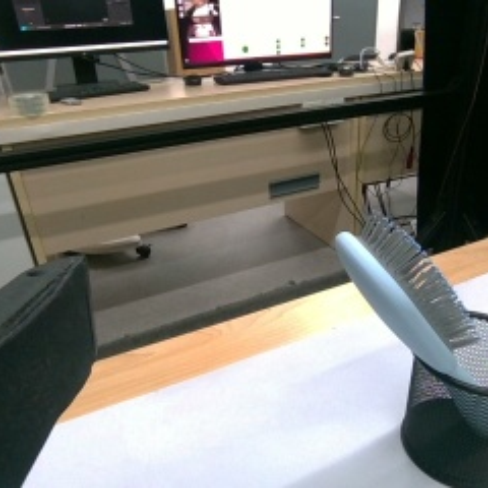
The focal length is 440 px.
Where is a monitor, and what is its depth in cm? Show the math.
Position in the image: (236, 33)
Edges: (177, 35), (330, 35)
Size in pixels = 330 - 177 = 153 px
Physical size: about 60.8 cm
Depth = focal length * physical size / size in pixels = 440 * 60.8 / 153 = 174.8 cm
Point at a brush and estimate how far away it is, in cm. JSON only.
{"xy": [401, 281], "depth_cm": 23.3}
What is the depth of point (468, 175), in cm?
145.7
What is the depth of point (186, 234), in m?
2.20
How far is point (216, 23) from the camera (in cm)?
161.5
